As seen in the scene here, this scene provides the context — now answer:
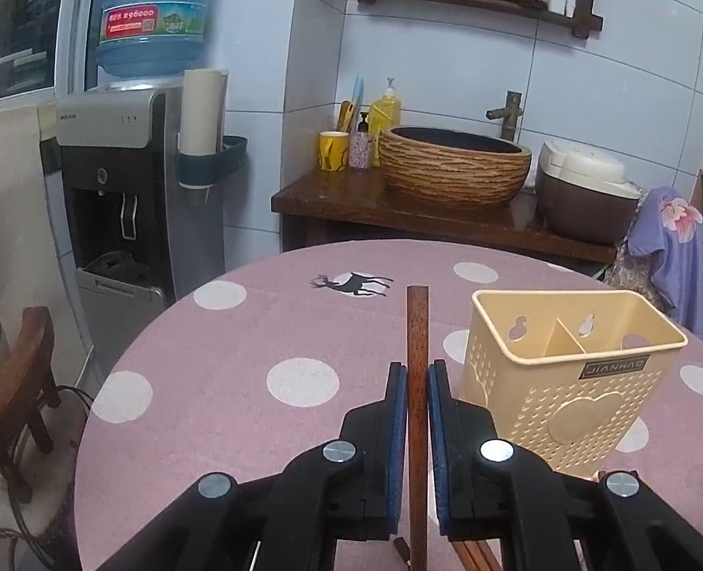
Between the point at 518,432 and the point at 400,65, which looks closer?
the point at 518,432

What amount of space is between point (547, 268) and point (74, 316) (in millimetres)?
1125

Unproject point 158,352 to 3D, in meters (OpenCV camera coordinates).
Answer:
(-0.213, 0.073, 0.404)

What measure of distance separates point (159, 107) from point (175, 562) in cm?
77.5

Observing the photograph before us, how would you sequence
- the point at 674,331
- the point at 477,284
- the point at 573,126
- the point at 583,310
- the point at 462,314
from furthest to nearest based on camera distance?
the point at 573,126 > the point at 477,284 > the point at 462,314 > the point at 583,310 > the point at 674,331

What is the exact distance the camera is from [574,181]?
27.74 inches

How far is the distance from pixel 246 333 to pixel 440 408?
38.0 centimetres

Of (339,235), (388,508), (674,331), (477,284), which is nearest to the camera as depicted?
(388,508)

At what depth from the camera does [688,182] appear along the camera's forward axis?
1008 millimetres

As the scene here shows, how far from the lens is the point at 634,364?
19.5 cm

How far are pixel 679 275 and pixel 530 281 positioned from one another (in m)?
0.441

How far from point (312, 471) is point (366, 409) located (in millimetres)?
27

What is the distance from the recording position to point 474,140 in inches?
41.54

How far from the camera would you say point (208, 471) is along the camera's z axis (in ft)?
0.933

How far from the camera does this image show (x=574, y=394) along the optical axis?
20.3 centimetres

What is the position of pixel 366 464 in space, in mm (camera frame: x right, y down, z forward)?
(2, 38, 80)

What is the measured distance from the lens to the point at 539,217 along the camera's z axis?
87.4cm

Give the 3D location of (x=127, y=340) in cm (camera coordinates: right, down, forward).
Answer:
(-57.3, 14.0, 90.8)

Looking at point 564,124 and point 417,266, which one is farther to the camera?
point 564,124

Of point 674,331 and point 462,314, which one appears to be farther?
point 462,314

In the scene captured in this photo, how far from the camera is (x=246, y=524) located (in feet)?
0.234

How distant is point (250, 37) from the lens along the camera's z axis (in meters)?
0.791

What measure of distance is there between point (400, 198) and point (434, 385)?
0.847 m
